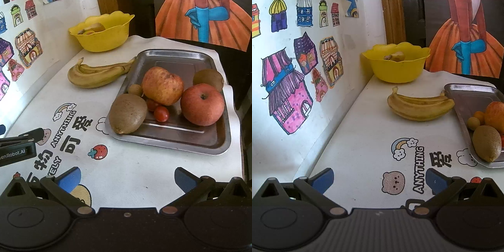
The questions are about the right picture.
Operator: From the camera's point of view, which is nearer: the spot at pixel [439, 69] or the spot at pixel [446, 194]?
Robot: the spot at pixel [446, 194]
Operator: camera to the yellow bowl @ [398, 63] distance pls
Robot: approx. 0.363 metres
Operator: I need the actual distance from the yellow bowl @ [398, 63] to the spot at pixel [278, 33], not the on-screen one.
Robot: approx. 0.305 metres
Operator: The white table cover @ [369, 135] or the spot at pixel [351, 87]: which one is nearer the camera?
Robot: the white table cover @ [369, 135]
